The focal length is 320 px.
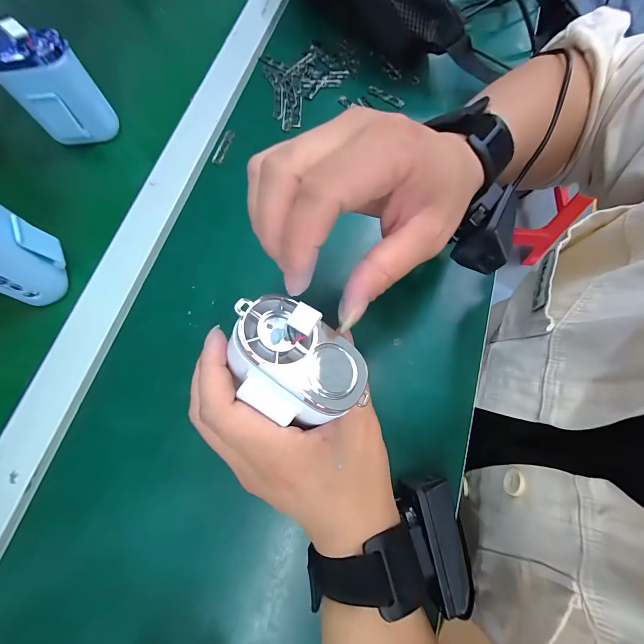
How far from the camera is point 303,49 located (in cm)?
36.7

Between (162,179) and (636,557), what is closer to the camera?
(636,557)

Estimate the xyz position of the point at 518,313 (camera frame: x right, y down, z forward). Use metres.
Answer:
(0.150, -0.007, 0.244)

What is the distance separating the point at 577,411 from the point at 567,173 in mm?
209

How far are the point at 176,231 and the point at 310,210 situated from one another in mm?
223

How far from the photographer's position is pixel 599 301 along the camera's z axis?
186mm

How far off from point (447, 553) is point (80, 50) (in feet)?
2.991

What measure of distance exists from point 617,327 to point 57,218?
0.512 m

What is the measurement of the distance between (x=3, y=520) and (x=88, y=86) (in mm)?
366

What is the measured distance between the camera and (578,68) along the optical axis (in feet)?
0.744

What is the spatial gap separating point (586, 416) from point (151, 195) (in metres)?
0.380

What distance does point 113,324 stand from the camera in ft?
0.900

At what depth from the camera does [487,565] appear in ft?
0.681

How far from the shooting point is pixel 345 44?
365 mm

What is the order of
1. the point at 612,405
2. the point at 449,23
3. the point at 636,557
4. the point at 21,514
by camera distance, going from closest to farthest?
the point at 636,557 < the point at 612,405 < the point at 21,514 < the point at 449,23

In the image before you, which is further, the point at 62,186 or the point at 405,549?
the point at 62,186

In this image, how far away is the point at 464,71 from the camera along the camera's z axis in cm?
32.4

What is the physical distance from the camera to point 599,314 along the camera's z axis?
0.180m

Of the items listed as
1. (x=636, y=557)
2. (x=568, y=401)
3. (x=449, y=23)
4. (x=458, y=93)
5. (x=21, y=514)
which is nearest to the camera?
(x=636, y=557)

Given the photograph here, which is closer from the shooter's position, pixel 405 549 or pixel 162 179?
pixel 405 549

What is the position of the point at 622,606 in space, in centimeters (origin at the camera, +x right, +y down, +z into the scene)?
(12.6, 11.9, 13.3)

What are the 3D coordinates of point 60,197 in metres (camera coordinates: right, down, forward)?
(-0.290, -0.138, 0.354)

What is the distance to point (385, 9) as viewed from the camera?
0.334 meters
